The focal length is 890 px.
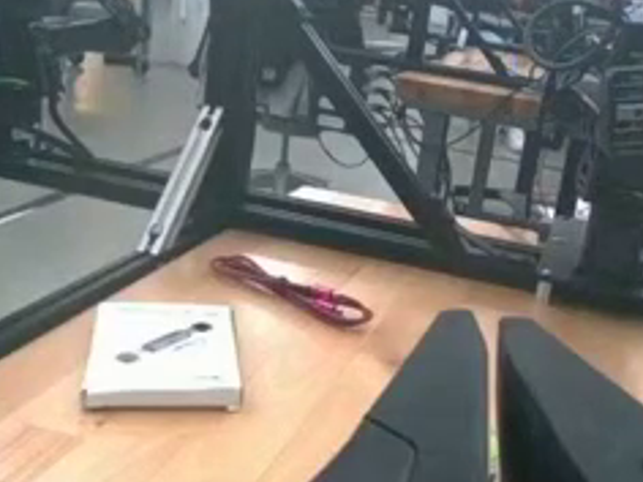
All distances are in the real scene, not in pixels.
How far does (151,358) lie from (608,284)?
389 millimetres

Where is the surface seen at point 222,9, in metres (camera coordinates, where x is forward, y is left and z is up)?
(0.777, 0.084, 0.200)

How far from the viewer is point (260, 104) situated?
0.81 metres

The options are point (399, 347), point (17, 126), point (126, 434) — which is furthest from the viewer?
point (17, 126)

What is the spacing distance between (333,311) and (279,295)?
0.167ft

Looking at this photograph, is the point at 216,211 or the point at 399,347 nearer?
the point at 399,347

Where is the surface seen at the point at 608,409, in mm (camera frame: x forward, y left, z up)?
(78, -26, -15)

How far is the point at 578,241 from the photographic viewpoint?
76.8 cm

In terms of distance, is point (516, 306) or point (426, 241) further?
point (426, 241)

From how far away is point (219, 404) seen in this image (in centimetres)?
51.0

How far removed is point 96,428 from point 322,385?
0.460 ft

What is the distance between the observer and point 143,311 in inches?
23.32

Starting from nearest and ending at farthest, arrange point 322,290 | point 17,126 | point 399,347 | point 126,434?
point 126,434, point 399,347, point 322,290, point 17,126

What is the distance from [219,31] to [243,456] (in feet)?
1.43

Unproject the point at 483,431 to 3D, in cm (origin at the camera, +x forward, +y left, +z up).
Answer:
(7.4, -1.4, -1.6)

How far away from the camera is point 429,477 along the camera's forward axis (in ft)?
0.22

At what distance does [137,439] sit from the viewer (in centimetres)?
47.2

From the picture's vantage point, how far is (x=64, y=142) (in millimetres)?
882

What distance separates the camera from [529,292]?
0.75 m

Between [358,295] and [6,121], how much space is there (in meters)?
0.39

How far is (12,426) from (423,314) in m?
0.32

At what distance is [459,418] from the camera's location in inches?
3.01
